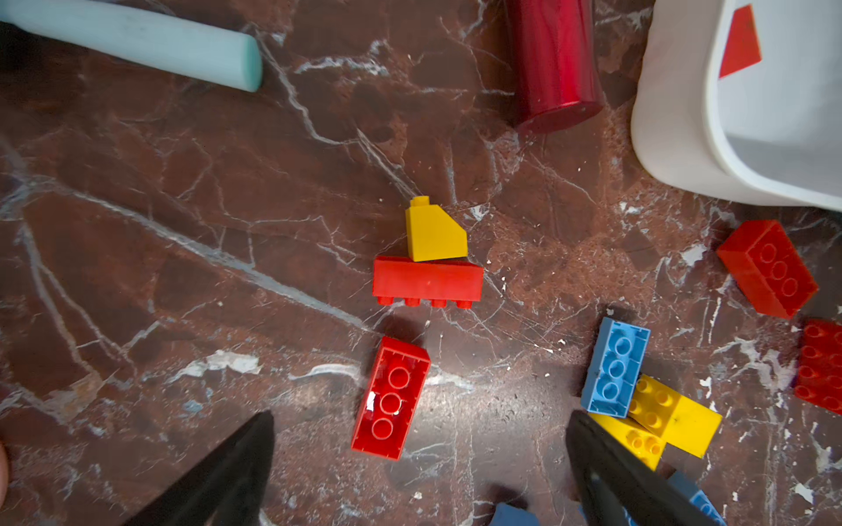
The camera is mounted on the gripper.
1. Checking alignment with the yellow sloped lego at [676, 419]: does the arm go left or right? Use a full sentence.
Compared with the jaws, the yellow sloped lego at [676, 419] is off to the right.
2. How far away is the white tub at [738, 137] from the hand's fingertips? Use a full sentence.
The Euclidean distance from the gripper fingertips to the white tub is 29.6 centimetres.
3. how far ahead along the gripper direction is the red lego at [401, 364]
Use a full sentence.
The approach depth from the fingertips to the red lego at [401, 364] is about 7.6 centimetres.
4. How deep is the yellow sloped lego at [676, 419] relative to the fingertips, in the gripper's pointing direction? Use a full sentence.
Along where the gripper points, the separation between its tips and the yellow sloped lego at [676, 419] is 7.0 centimetres.
